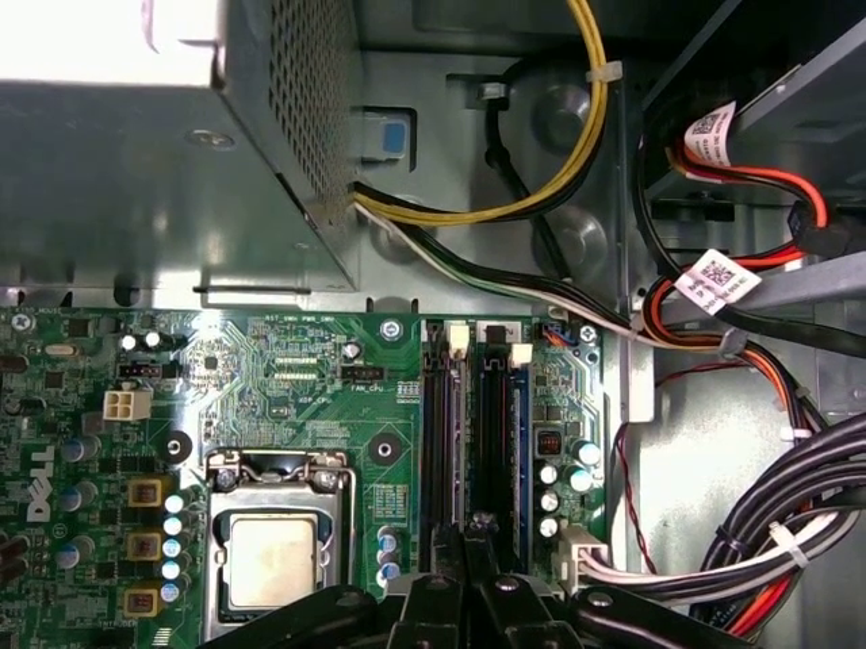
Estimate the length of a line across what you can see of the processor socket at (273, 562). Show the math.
Actual size ≈ 3.1 cm
Edge pixels: (226, 562), (317, 562)
Size in pixels = 317 - 226 = 91 px
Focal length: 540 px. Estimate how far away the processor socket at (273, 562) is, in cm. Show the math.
Depth = focal length * actual size / size in pixels = 540 * 3.1 / 91 = 18.4 cm
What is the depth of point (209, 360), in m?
0.193
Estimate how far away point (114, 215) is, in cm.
10.7
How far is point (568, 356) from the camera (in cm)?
19.9
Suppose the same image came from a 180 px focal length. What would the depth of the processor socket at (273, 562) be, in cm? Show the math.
Depth = focal length * actual size / size in pixels = 180 * 3.1 / 91 = 6.1 cm
